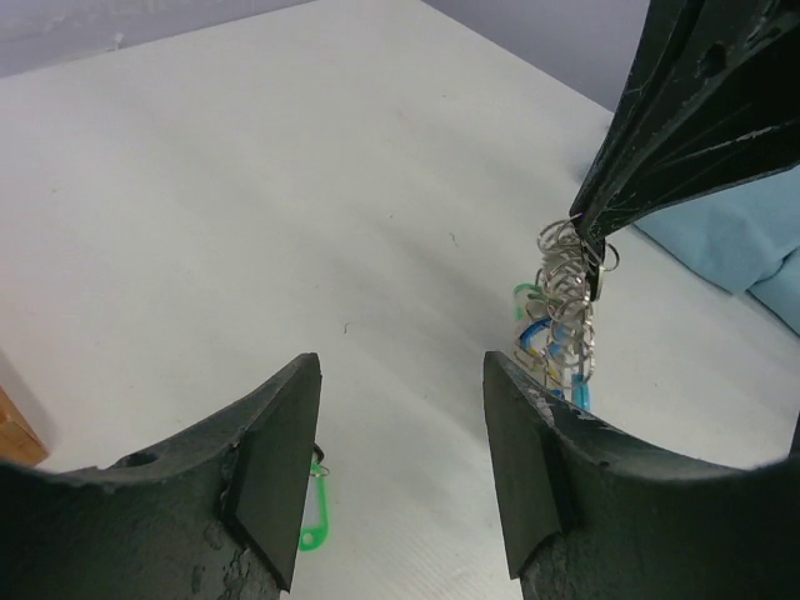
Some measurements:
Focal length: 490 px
the green tag at pixel (315,513) horizontal side vs hand	Left.
